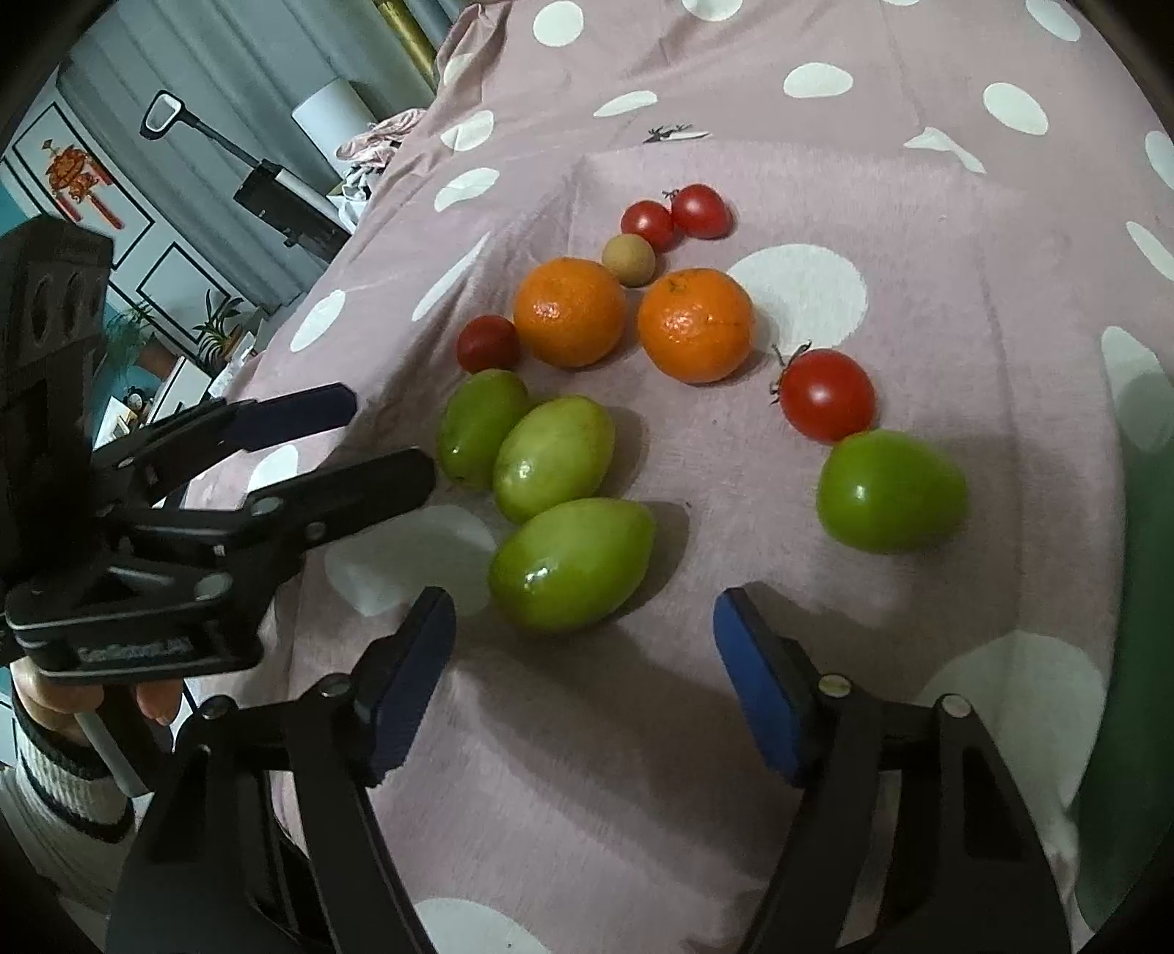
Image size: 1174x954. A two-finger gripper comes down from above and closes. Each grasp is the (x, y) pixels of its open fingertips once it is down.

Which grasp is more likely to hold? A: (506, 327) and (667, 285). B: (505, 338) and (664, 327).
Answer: A

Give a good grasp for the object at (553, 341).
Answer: [[518, 401], [651, 277]]

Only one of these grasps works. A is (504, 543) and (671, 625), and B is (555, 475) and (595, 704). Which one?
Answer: A

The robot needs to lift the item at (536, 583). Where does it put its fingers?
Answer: [[473, 576], [711, 568]]

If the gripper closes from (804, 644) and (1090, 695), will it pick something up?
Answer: No

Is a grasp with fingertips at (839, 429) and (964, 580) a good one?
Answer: No

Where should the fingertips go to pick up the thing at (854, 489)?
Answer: [[875, 597], [905, 428]]

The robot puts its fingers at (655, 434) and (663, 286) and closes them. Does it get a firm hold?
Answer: Yes

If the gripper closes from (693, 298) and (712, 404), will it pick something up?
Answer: Yes

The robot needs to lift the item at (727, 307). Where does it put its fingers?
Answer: [[625, 373], [784, 338]]

